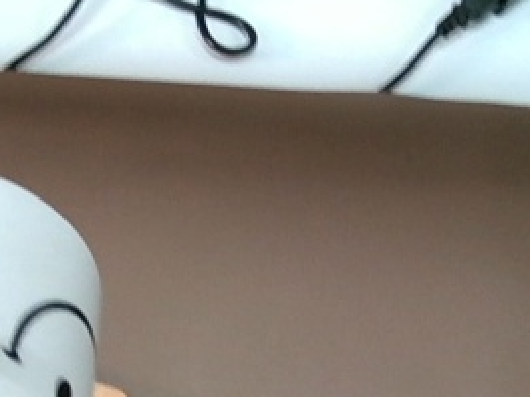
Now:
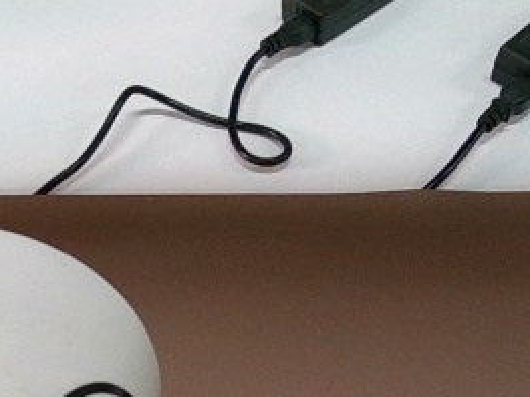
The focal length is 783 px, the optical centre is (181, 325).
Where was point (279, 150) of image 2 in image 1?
[244, 40]
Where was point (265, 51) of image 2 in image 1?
out of view
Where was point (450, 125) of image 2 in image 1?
[411, 28]
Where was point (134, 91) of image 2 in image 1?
out of view
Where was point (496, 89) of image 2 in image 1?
out of view
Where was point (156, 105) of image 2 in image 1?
out of view
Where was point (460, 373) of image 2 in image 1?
[391, 269]
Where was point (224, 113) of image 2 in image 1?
out of view
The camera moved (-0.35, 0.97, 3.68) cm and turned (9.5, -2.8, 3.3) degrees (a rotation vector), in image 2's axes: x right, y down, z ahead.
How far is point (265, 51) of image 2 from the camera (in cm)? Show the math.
In image 1: out of view, so can't triangulate
Depth by eye ~ 58.1 cm
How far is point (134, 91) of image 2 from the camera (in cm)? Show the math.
In image 1: out of view, so can't triangulate
Depth by eye ~ 57.8 cm
